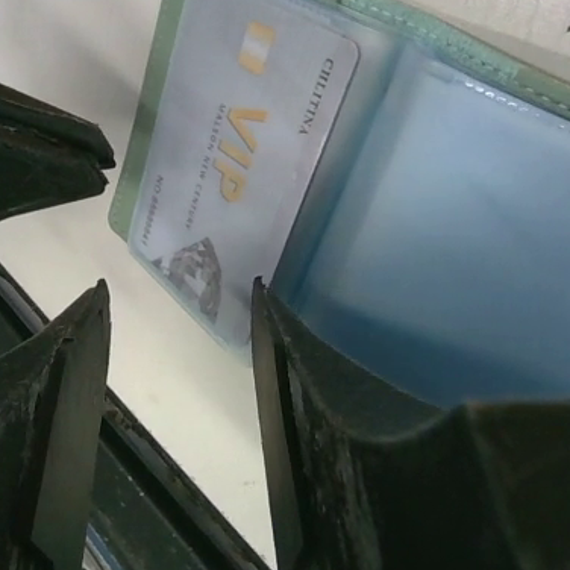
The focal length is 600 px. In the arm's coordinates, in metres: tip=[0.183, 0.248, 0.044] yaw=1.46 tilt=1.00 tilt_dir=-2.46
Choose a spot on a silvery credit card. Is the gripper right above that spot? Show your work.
Silvery credit card: pixel (258, 75)
Going straight down, the gripper lands at: (236, 283)
Error right in the picture ~ 0.008 m
Error up in the picture ~ 0.055 m
Picture right, in the arm's axes = (cos(yaw), sin(yaw)) = (cos(1.46), sin(1.46)) = (0.111, 0.994)
Picture up, in the arm's axes = (-sin(yaw), cos(yaw)) = (-0.994, 0.111)
Move = error right * picture right + error up * picture up = 0.008 * (0.111, 0.994) + 0.055 * (-0.994, 0.111) = (-0.054, 0.014) m
Goal = tip + move = (0.183, 0.248) + (-0.054, 0.014) = (0.129, 0.262) m
Distance to move = sqrt((-0.054)**2 + 0.014**2) = 0.056 m
Lined up (within 0.02 m)? 0.056 >= 0.02, so no
